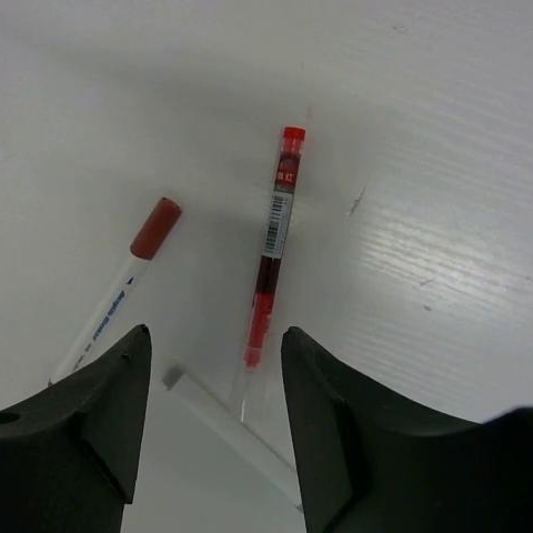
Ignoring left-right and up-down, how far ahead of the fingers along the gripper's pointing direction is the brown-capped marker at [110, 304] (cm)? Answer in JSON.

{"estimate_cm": 5.5}

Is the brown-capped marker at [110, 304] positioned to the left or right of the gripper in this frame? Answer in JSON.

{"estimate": "left"}

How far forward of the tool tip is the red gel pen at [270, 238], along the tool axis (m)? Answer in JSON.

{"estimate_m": 0.062}

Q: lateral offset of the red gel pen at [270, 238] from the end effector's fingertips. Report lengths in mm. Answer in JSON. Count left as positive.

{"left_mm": -24}

